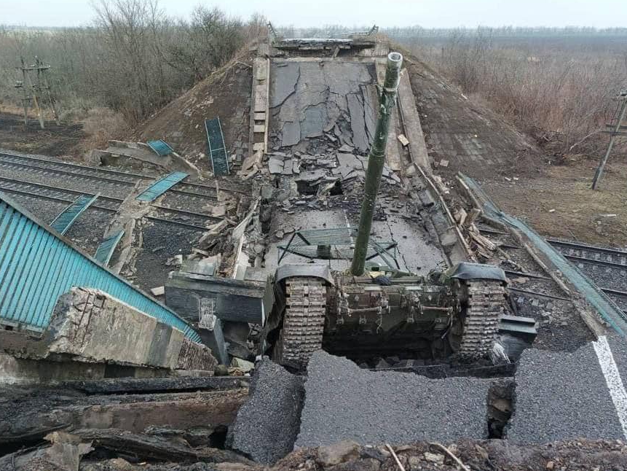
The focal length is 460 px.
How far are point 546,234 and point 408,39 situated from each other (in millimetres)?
54192

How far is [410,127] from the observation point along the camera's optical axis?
690 inches

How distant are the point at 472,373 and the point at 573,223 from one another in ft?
38.2

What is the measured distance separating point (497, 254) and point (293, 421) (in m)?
9.49

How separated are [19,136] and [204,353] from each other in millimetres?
21521

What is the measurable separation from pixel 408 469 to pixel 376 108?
15414mm

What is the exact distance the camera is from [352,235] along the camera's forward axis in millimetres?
9801

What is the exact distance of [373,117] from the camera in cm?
1644

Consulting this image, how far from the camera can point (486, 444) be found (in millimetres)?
3123

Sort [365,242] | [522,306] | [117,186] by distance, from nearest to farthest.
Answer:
1. [365,242]
2. [522,306]
3. [117,186]

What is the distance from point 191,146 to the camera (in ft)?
59.1

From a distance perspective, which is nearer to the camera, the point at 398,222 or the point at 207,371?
the point at 207,371

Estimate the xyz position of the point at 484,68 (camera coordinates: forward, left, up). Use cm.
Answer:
(2663, -985, 956)

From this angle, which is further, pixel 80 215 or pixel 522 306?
pixel 80 215

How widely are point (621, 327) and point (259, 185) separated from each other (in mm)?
9496

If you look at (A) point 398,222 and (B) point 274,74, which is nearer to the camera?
(A) point 398,222

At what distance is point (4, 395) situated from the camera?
355 cm

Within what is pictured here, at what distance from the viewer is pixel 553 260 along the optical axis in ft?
38.2

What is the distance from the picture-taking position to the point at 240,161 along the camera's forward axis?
17.1 m

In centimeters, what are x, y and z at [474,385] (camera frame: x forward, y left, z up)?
(385, -136, -127)

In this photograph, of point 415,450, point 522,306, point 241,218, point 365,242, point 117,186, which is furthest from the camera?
point 117,186

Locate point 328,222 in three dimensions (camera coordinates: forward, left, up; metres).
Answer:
(10.47, -0.33, 0.30)

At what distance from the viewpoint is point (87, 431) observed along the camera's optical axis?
339 centimetres
